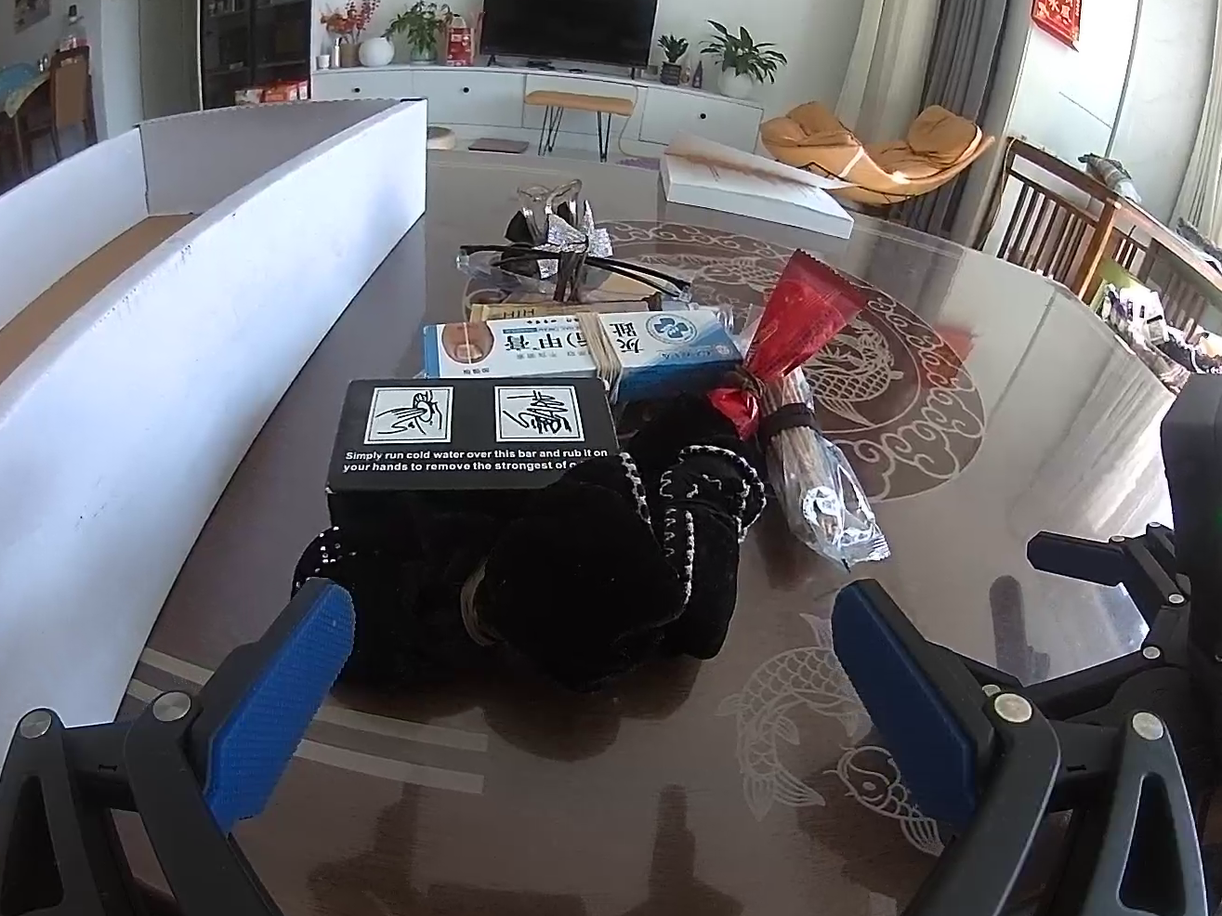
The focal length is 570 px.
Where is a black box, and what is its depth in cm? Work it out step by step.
Location: (409, 436)
Edges: (332, 455), (608, 404)
Apparent size = sqrt((608 - 332)**2 + (455 - 404)**2) = 281 px
Actual size ~ 10.3 cm
Depth = focal length * actual size / apparent size = 570 * 10.3 / 281 = 20.9 cm
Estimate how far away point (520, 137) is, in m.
2.67
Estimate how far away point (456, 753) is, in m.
0.14
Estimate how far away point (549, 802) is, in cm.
13.7
